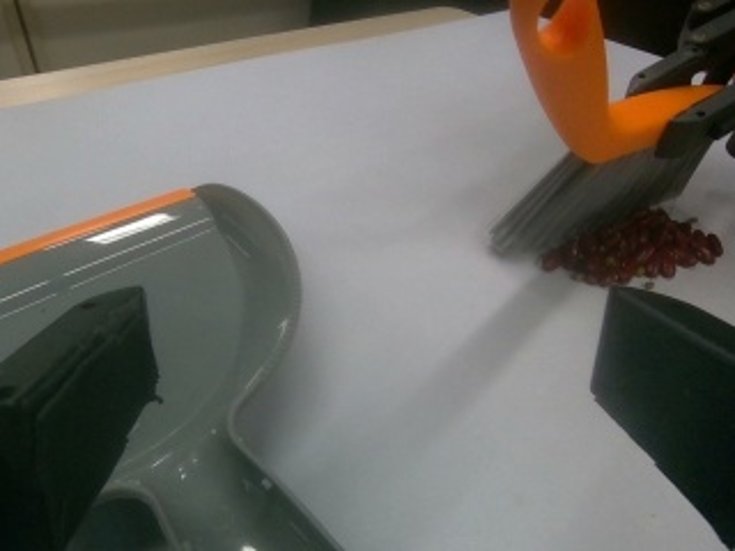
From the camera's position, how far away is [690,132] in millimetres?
220

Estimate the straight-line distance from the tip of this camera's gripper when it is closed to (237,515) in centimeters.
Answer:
8.1

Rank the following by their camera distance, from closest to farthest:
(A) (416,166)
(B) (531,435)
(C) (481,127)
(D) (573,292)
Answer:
1. (B) (531,435)
2. (D) (573,292)
3. (A) (416,166)
4. (C) (481,127)

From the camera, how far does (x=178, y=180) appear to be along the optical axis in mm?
269

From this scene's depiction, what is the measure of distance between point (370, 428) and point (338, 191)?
14.9 centimetres

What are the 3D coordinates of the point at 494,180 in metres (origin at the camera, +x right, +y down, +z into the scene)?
(0.077, -0.059, 0.314)

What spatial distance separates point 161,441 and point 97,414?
9.9cm

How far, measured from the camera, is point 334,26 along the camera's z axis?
570 millimetres

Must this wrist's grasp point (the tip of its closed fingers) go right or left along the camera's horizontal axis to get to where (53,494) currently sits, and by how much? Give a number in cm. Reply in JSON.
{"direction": "left", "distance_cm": 3.9}

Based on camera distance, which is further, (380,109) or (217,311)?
(380,109)

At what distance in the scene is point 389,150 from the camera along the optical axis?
0.325 meters

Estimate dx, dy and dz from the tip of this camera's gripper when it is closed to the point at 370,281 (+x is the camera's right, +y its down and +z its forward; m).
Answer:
(0.002, -0.005, 0.118)

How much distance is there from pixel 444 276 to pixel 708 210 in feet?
0.638

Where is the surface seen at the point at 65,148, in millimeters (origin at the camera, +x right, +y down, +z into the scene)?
(-178, -75, 278)

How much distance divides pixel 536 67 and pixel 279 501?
0.167 meters

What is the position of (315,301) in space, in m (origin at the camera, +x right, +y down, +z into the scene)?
(-0.023, 0.012, 0.217)

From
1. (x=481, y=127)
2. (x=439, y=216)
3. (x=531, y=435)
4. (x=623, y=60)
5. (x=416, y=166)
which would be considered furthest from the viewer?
(x=623, y=60)

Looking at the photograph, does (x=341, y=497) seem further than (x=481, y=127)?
No

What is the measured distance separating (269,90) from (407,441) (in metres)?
0.292

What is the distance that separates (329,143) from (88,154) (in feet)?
0.478

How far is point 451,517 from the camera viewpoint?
0.517 feet

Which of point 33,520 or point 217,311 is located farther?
point 217,311

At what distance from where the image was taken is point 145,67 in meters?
0.421

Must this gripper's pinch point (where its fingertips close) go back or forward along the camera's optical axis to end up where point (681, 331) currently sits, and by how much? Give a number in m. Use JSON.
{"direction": "back", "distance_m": 0.038}

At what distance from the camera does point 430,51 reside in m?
0.478

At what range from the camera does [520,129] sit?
37.5 cm

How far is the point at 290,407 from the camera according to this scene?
6.96 inches
